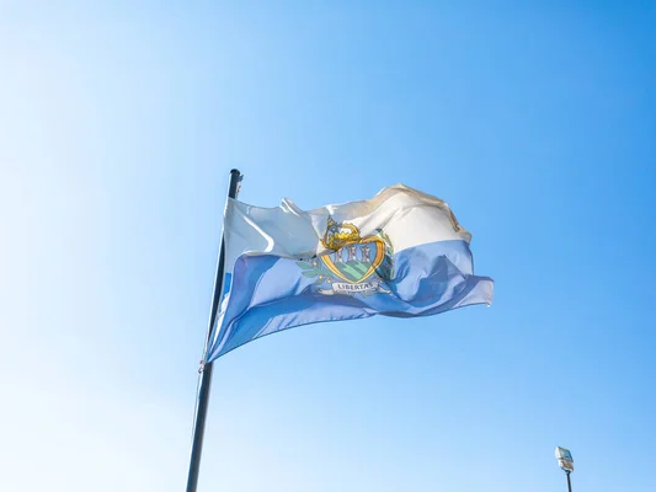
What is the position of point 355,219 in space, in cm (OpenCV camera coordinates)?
(45, -44, 1139)

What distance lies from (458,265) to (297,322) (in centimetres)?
308

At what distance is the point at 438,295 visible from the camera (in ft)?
36.1

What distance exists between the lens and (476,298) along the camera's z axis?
11.1m

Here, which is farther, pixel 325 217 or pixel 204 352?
pixel 325 217

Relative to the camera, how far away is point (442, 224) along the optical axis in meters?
11.6

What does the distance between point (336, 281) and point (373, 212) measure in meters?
1.72

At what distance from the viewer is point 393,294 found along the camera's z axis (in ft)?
35.7

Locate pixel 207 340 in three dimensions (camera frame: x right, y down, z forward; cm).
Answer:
(-155, 121, 873)

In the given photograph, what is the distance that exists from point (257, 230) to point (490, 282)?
3.98m

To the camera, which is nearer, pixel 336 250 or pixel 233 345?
pixel 233 345

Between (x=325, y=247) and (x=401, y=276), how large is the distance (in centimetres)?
135

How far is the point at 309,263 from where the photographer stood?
34.7ft

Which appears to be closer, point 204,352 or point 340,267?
point 204,352

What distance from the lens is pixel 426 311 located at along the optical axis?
10728mm

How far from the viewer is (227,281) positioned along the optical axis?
9.48 meters

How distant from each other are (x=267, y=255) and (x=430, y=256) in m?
2.87

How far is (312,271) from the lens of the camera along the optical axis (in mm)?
10484

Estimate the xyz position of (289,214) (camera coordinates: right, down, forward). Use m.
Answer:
(-0.60, -0.50, 10.79)

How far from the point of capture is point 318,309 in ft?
33.5

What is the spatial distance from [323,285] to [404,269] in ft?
5.03
